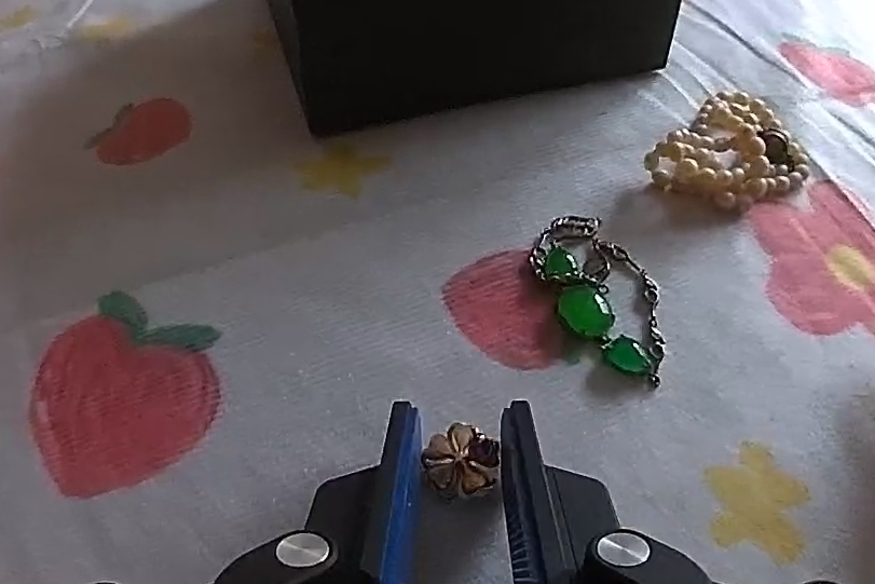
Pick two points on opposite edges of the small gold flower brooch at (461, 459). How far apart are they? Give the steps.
Real size ≈ 1.5 cm
Edges: (461, 423), (461, 497)
Apparent size = 497 − 423 = 74 px
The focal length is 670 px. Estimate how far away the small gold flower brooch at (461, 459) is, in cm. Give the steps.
Distance from the camera = focal length × real size / apparent size = 670 × 1.5 / 74 = 13.6 cm
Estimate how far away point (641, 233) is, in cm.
17.3
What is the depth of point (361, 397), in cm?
13.8
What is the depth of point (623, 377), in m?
0.14
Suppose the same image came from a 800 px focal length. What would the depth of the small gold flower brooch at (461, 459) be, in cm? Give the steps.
Distance from the camera = focal length × real size / apparent size = 800 × 1.5 / 74 = 16.2 cm
